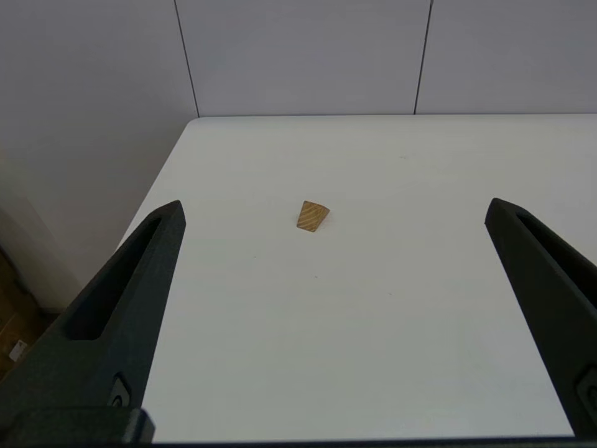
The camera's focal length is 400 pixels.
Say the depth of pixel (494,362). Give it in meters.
0.347 meters
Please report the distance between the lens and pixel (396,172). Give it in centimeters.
58.6 centimeters
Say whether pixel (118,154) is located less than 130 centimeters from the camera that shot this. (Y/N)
Y
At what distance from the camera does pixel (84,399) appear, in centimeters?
6.4 centimeters
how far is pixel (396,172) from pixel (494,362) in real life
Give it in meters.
0.313 meters
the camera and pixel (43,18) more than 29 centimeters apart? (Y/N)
Y
